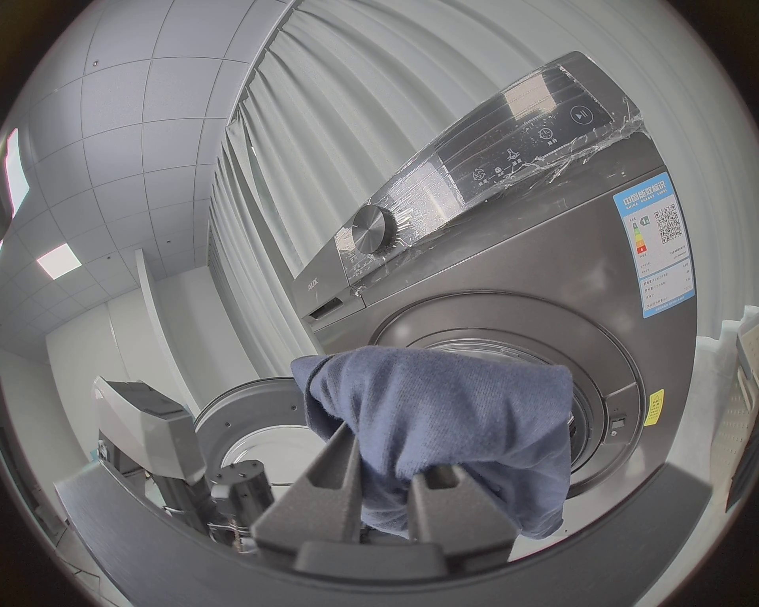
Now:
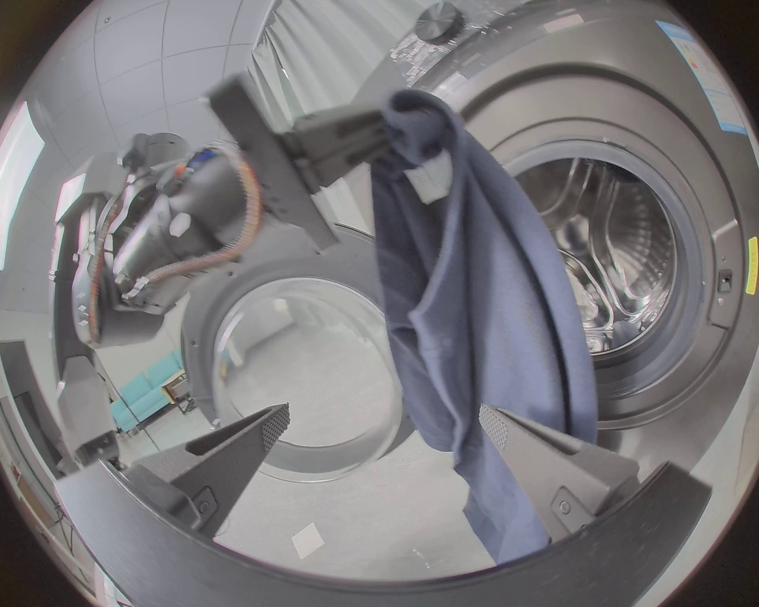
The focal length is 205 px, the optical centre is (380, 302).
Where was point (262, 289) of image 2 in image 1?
[253, 435]
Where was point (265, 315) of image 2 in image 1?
[258, 453]
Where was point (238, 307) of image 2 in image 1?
[236, 447]
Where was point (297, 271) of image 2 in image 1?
[279, 421]
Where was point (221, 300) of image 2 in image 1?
[221, 442]
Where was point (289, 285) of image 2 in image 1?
[274, 431]
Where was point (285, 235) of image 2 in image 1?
[265, 396]
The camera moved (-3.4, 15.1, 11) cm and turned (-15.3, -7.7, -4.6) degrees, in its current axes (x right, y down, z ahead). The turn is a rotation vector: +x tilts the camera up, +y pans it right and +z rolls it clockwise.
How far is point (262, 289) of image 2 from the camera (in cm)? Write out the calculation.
Same point in image 1: (253, 435)
Lens distortion: too large to triangulate
Estimated depth ≈ 26.1 cm
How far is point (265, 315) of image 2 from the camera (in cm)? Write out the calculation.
Same point in image 1: (258, 453)
Lens distortion: too large to triangulate
Estimated depth ≈ 26.3 cm
